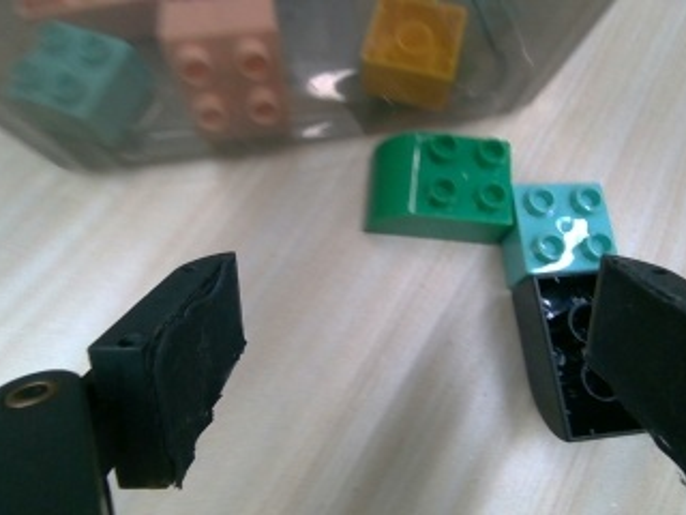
Question: From the viewpoint of this shot, is point 648,329 under 20 cm away?
(A) Yes
(B) No
Answer: A

Question: Camera-wise, the light teal brick @ 562,228 or point 659,187, which is closer?
(A) point 659,187
(B) the light teal brick @ 562,228
Answer: B

Question: How far does the camera sit from the black brick @ 560,355?
(A) 59.1 cm
(B) 35.9 cm
(C) 21.8 cm
(D) 13.2 cm
Answer: D

Question: What's the depth to the green brick @ 446,187?
(A) 32.8 cm
(B) 71.1 cm
(C) 7.0 cm
(D) 15.1 cm
Answer: D

Question: Give me the range from the camera to point 1,271.
(A) 30.2 cm
(B) 16.4 cm
Answer: B

Question: Depth of point 273,219 from the viewer?
(A) 17.0 cm
(B) 8.0 cm
(C) 3.7 cm
(D) 1.8 cm
Answer: A

Question: Estimate depth: point 97,239.
(A) 33.5 cm
(B) 133.8 cm
(C) 16.7 cm
(D) 66.9 cm
Answer: C

Question: Please tell me the depth of point 496,305 as seen from the camera.
(A) 45.8 cm
(B) 27.0 cm
(C) 15.9 cm
(D) 9.4 cm
Answer: C

